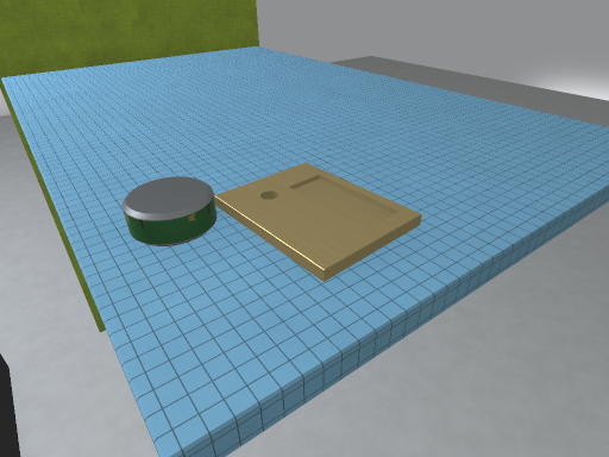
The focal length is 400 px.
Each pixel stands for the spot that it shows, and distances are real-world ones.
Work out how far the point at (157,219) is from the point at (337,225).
Roughly 161 mm.
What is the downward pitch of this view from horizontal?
Roughly 32 deg.
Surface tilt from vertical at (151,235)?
Roughly 0 deg.
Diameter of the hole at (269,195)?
Roughly 19 mm.
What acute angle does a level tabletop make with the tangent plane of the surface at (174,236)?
Roughly 89 deg.
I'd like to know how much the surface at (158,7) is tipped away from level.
Roughly 90 deg.
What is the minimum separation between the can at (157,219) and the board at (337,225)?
Roughly 8 mm.
